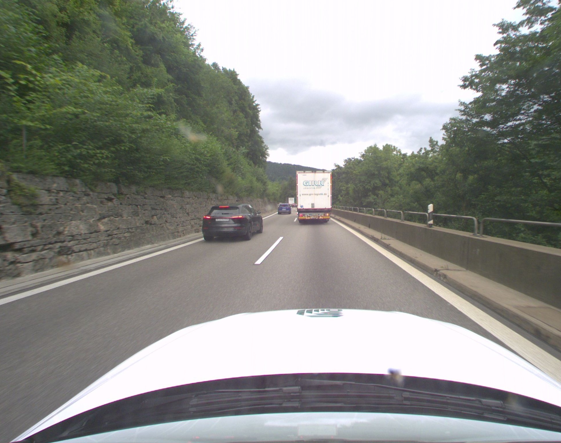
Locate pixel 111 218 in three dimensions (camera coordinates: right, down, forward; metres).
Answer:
(-5.21, -0.14, 9.59)

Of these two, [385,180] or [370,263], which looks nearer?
[370,263]

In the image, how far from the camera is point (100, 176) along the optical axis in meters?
9.64

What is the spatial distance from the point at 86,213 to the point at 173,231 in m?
4.49

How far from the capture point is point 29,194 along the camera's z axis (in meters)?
7.21

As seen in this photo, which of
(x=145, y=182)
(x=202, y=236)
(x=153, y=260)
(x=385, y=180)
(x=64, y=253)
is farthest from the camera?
(x=385, y=180)

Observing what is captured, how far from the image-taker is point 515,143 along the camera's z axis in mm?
11251

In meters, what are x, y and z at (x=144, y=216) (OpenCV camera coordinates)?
(-4.98, -0.21, 11.28)

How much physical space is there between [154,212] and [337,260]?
26.2 ft

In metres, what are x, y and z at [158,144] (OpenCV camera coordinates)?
(-5.23, -3.35, 12.89)

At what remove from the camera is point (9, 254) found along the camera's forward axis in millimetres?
6647

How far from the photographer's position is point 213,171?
18.7m

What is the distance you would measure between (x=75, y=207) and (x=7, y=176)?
63.4 inches

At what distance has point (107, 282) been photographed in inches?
246

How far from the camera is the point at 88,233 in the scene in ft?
28.1

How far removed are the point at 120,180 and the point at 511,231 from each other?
15.6 m

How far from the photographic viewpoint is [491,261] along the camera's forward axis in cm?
471

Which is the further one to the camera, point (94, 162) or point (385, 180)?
point (385, 180)

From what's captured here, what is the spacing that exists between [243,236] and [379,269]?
627cm

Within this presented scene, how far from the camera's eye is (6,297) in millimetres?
5503

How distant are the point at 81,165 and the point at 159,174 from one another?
435 cm

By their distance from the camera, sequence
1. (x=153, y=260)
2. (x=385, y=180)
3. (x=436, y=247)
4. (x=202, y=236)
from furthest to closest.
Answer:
1. (x=385, y=180)
2. (x=202, y=236)
3. (x=153, y=260)
4. (x=436, y=247)

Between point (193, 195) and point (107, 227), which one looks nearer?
point (107, 227)
